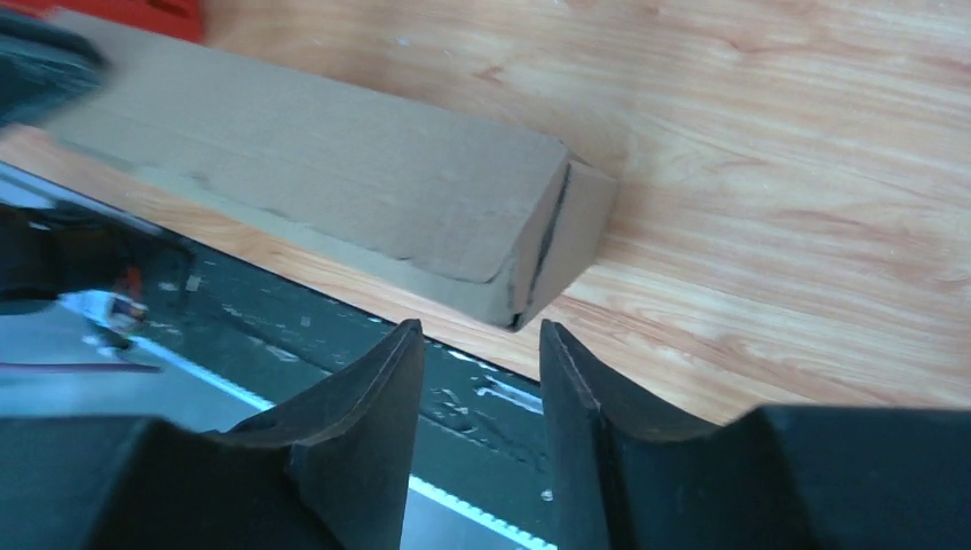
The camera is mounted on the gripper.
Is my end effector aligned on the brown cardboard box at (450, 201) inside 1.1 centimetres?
no
